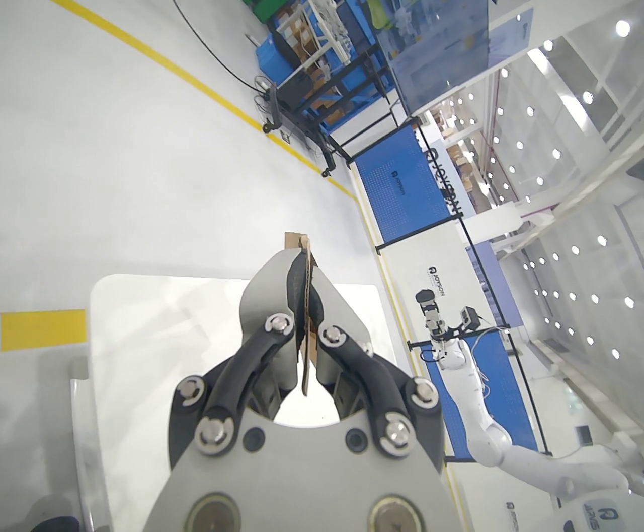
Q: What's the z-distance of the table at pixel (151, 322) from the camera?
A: 0.294 meters
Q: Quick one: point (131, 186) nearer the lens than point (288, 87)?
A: yes
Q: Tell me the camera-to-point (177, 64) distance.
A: 1.405 meters
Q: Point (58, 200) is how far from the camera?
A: 0.726 meters
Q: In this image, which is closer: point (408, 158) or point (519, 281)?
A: point (408, 158)
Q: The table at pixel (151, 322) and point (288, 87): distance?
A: 2.396 meters
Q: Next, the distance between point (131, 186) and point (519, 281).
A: 7.304 meters
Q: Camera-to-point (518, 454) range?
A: 0.632 meters
